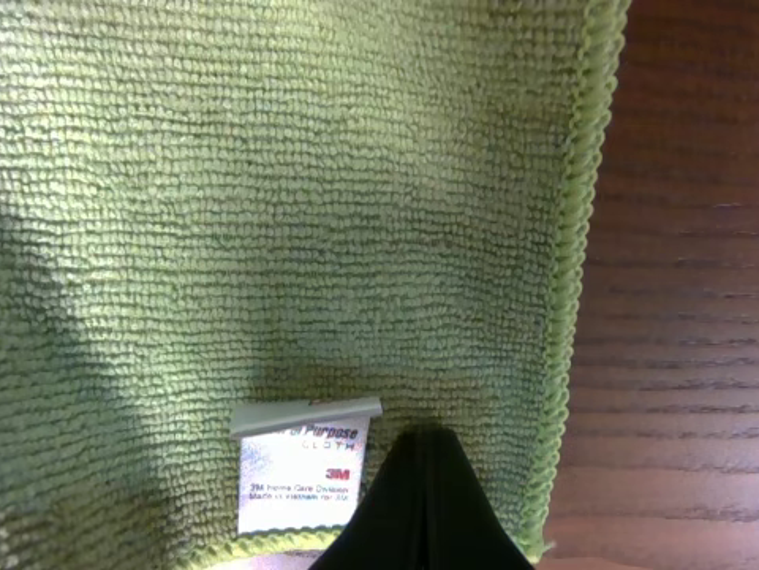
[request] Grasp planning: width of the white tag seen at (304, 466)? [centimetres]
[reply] 2.1
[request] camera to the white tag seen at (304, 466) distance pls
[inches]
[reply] 3.5
